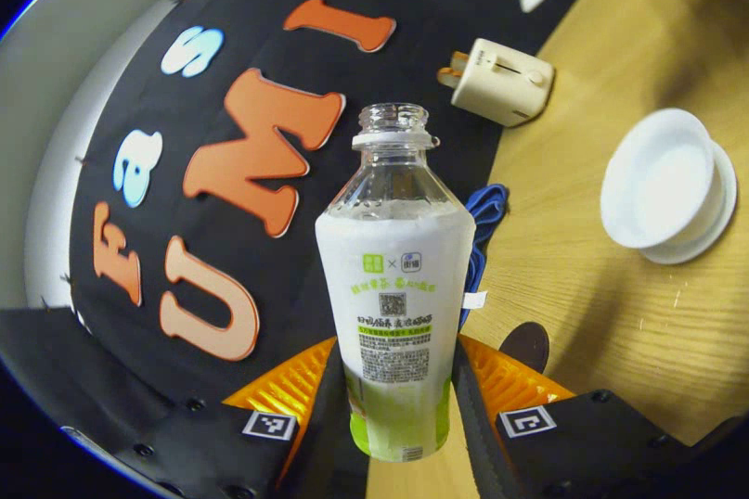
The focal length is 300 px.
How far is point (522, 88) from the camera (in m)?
0.412
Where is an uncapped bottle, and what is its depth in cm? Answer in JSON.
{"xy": [396, 277], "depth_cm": 8.8}
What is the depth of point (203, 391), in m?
0.499
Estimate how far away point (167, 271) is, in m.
0.546
